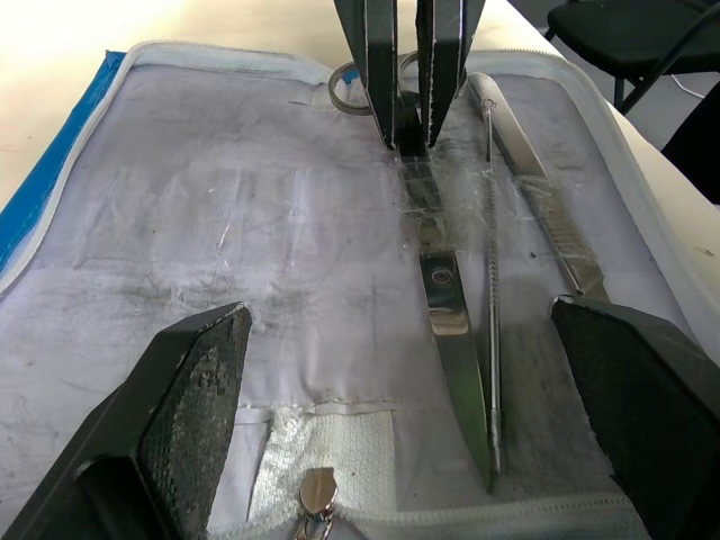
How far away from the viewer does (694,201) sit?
0.127 m

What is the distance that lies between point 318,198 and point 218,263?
3.4 centimetres

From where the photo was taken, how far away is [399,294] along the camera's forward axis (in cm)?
10.9

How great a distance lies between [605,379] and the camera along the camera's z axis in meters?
0.077

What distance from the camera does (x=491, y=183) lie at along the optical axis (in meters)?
0.128

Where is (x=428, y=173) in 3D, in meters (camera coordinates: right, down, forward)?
(0.020, -0.029, 0.132)

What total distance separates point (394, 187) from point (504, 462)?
0.078 meters

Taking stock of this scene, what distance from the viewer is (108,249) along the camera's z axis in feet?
0.379

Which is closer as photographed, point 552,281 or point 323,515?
point 323,515

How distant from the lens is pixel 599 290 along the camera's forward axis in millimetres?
106

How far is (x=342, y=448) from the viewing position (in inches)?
3.45

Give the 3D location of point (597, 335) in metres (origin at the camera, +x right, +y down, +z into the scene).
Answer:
(0.042, 0.012, 0.079)

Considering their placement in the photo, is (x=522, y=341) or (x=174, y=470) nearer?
(x=174, y=470)

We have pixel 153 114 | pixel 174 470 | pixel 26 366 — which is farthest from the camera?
pixel 153 114

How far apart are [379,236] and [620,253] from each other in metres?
0.062

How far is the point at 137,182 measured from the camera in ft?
0.433

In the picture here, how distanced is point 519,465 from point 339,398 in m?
0.037

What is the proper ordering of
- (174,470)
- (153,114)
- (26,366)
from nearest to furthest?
(174,470) < (26,366) < (153,114)

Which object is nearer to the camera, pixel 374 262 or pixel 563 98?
pixel 374 262

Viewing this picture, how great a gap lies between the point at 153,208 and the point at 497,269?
0.095 m

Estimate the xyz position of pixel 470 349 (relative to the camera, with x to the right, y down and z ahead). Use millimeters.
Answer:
(24, 17, 95)

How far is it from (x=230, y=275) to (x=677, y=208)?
0.409ft

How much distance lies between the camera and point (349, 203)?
128 millimetres
